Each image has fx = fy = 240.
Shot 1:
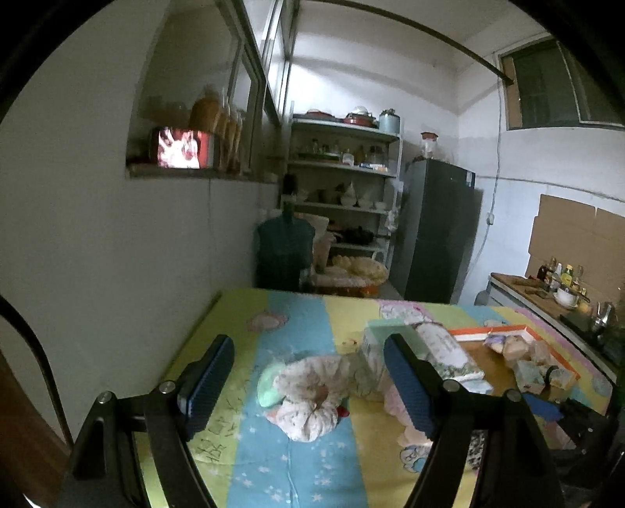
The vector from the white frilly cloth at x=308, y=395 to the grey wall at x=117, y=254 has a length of 25 centimetres.
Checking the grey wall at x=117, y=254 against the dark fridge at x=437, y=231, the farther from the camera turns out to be the dark fridge.
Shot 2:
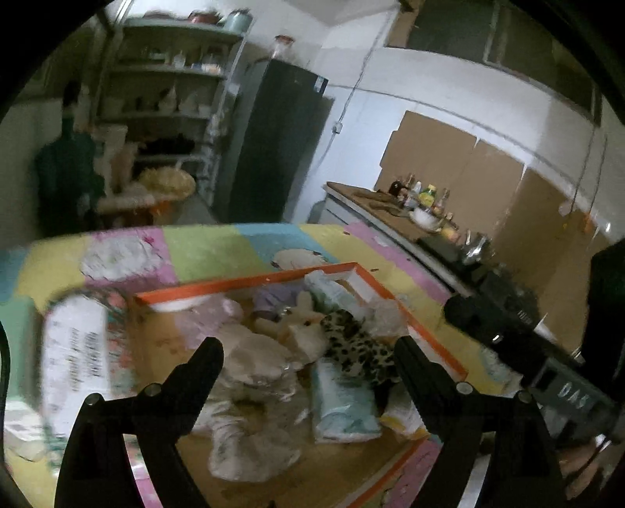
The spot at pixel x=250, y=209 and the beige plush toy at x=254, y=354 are 202 centimetres apart.
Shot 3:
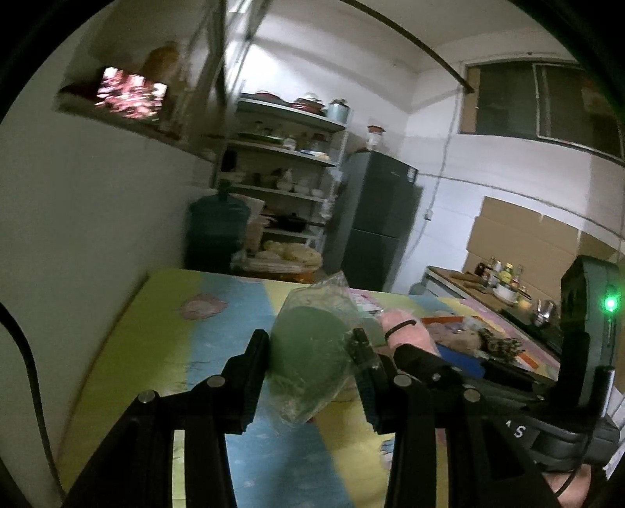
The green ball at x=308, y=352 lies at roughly 9 centimetres from the camera.
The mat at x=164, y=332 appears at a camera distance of 27 centimetres.
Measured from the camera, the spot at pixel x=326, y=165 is 209 centimetres away.
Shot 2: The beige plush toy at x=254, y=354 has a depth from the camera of 16 centimetres.
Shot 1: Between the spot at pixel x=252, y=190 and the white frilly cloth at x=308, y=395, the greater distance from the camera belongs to the spot at pixel x=252, y=190.
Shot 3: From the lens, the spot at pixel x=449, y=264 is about 184 centimetres away.
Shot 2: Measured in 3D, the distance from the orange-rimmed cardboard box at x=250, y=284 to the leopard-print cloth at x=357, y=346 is 13 centimetres.
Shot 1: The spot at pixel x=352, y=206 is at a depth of 202 centimetres.
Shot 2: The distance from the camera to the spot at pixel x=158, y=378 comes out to 15 centimetres.
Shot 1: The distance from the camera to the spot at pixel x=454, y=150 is 216 centimetres.
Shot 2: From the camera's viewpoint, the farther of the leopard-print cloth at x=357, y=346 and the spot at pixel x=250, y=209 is the spot at pixel x=250, y=209.
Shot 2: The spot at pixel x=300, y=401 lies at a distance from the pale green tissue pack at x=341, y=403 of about 3 centimetres.
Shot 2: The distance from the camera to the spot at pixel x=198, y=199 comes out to 109 centimetres.
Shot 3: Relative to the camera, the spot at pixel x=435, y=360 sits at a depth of 13 centimetres.
